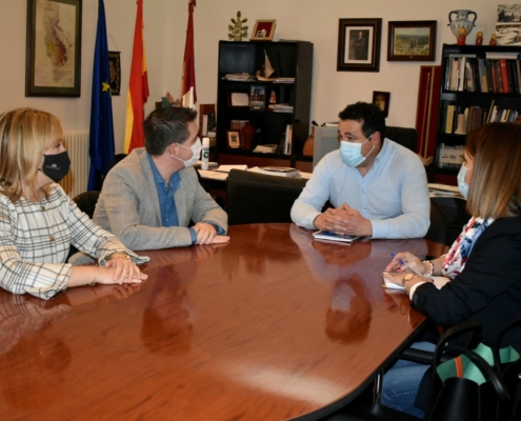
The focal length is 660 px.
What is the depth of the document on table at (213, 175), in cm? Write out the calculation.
Edge pixels: (198, 172), (228, 176)
Actual size ≈ 20.6 cm
Apparent size = √((228 - 198)² + (176 - 172)²) = 30 px
Distance = focal length · actual size / apparent size = 660 · 20.6 / 30 = 453.2 cm
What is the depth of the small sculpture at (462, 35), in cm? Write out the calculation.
Edge pixels: (463, 27), (460, 44)
Actual size ≈ 15.7 cm
Apparent size = √((463 - 460)² + (44 - 27)²) = 17 px
Distance = focal length · actual size / apparent size = 660 · 15.7 / 17 = 609.5 cm
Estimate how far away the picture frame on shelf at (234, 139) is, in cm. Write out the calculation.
Edge pixels: (233, 130), (233, 148)
Actual size ≈ 18.6 cm
Apparent size = 148 - 130 = 18 px
Distance = focal length · actual size / apparent size = 660 · 18.6 / 18 = 682.0 cm
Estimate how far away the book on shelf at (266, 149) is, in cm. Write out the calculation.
Edge pixels: (253, 149), (277, 148)
Actual size ≈ 23.7 cm
Apparent size = √((277 - 253)² + (149 - 148)²) = 24 px
Distance = focal length · actual size / apparent size = 660 · 23.7 / 24 = 651.8 cm
